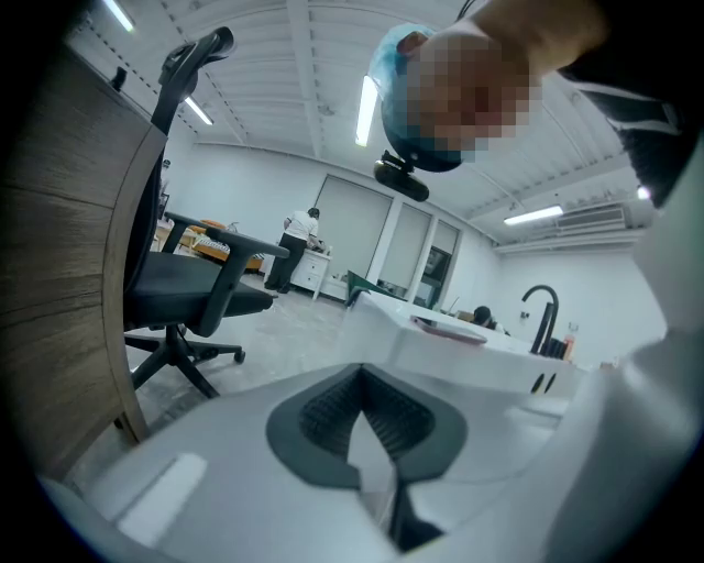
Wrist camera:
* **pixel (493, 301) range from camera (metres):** 3.56
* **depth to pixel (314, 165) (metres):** 3.00
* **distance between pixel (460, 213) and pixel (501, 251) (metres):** 1.57
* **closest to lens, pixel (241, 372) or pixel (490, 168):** pixel (241, 372)
